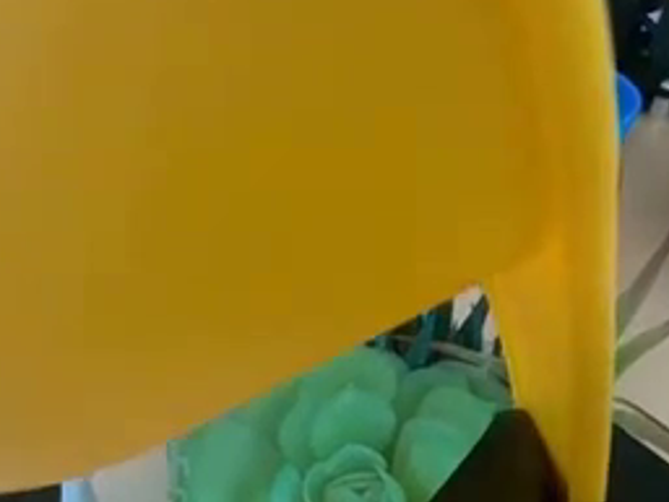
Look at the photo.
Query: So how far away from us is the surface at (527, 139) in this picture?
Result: 3.1 in
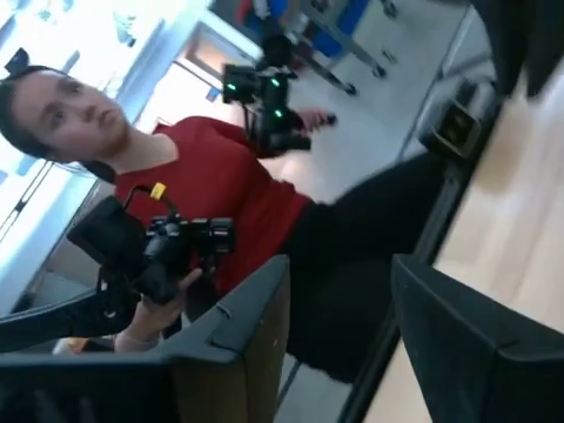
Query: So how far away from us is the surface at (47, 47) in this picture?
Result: 134.6 in
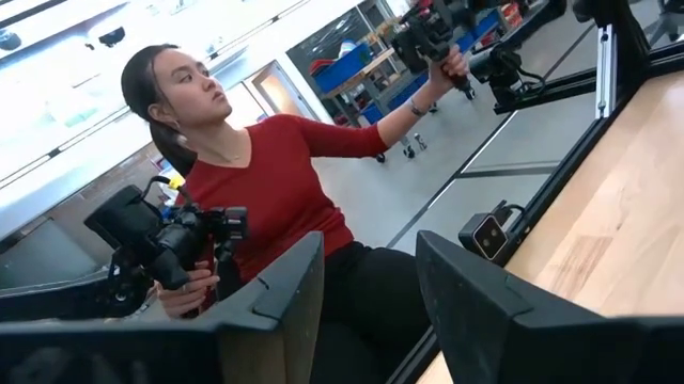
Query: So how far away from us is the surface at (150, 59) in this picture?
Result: 25.4 in
